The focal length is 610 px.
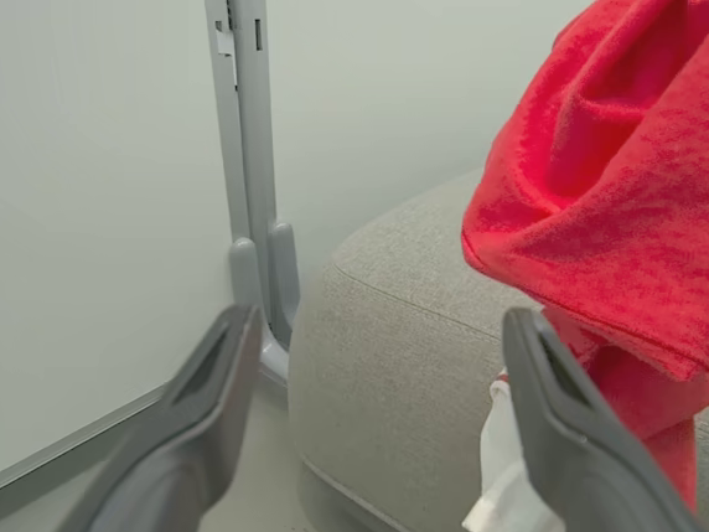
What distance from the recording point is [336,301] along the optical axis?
0.533m

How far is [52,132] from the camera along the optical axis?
58.2 centimetres

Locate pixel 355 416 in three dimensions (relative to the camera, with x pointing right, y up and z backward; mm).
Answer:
(1, -131, -524)

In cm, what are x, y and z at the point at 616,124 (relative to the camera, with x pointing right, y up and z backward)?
(7.3, 3.9, -16.8)

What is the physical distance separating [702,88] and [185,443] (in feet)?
0.468

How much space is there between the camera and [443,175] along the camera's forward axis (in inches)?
43.74

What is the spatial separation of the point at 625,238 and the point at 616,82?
5.1 cm

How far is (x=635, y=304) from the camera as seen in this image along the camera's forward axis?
14.5 centimetres

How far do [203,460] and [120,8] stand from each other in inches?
24.60

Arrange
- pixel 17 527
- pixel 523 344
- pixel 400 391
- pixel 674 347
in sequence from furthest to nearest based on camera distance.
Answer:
1. pixel 17 527
2. pixel 400 391
3. pixel 674 347
4. pixel 523 344

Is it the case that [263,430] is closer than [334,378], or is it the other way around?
[334,378]

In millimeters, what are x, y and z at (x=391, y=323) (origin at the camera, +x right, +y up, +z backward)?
(30, -47, -492)

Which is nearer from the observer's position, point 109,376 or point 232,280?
point 109,376

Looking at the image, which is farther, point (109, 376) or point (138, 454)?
point (109, 376)

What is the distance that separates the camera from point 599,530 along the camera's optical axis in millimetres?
70

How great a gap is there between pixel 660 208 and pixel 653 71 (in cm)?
4.7

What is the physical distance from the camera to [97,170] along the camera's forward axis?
0.627 meters

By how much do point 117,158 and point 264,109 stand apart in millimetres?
206

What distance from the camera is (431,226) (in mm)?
560

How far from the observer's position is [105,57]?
60.1 centimetres

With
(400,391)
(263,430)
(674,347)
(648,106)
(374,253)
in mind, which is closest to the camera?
(674,347)

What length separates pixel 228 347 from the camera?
3.54 inches

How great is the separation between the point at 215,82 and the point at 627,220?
0.631 metres
